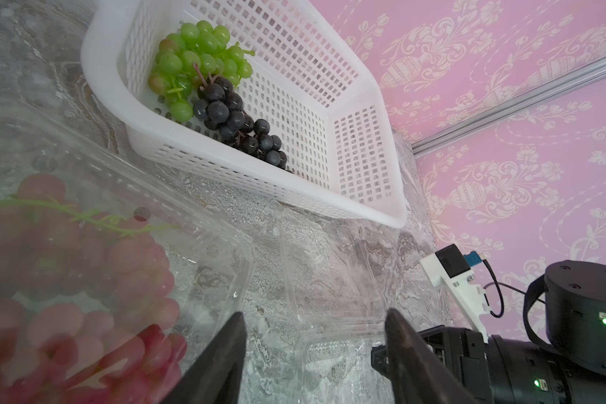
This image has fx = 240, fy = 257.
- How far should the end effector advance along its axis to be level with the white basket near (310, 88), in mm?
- Approximately 377 mm.
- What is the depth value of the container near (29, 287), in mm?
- The container near (29, 287) sits about 124 mm away.
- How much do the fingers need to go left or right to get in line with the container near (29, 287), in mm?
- Should be 147 mm left.
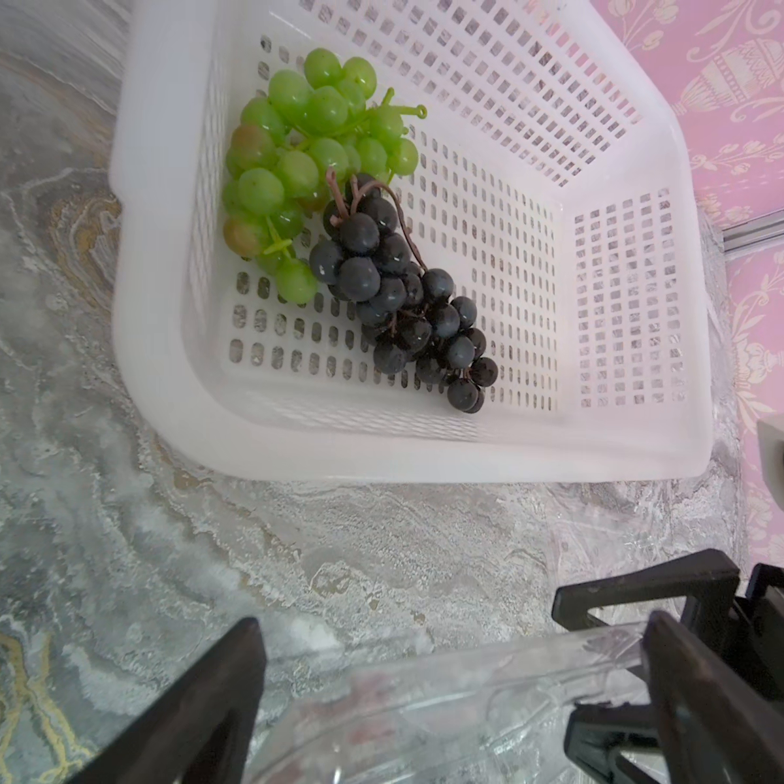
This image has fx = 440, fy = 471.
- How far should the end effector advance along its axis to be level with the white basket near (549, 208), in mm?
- Approximately 357 mm.
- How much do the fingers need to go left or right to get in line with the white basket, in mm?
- Should be 85 mm right.
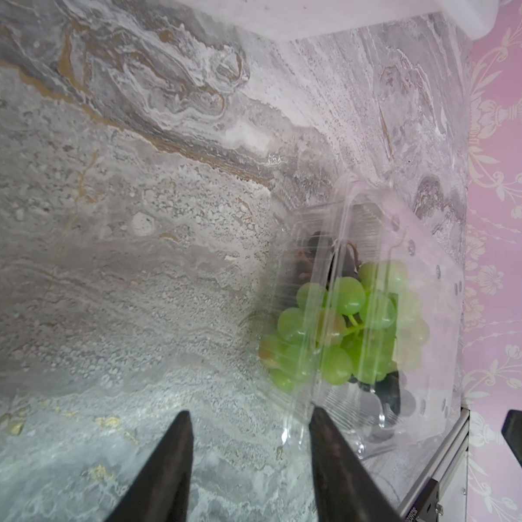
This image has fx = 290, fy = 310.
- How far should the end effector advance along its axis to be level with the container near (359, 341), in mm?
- Approximately 59 mm.
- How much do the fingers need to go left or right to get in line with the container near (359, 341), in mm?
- Should be 57 mm right.
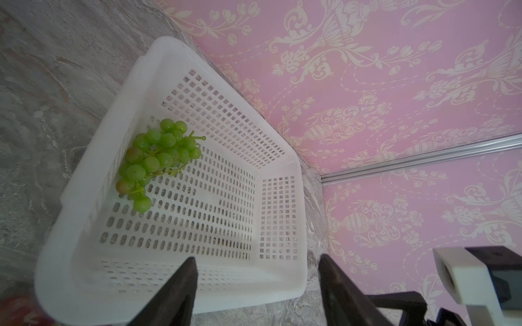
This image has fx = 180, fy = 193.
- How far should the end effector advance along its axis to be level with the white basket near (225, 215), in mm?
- Approximately 209 mm.
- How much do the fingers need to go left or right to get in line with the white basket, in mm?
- Should be 64 mm left.
